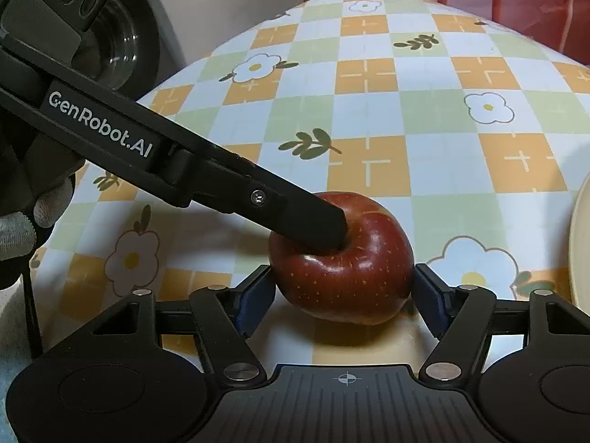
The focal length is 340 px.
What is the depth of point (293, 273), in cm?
12.3
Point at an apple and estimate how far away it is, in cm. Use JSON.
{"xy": [362, 283], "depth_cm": 12.0}
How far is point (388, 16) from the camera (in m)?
0.374
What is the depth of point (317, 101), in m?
0.287
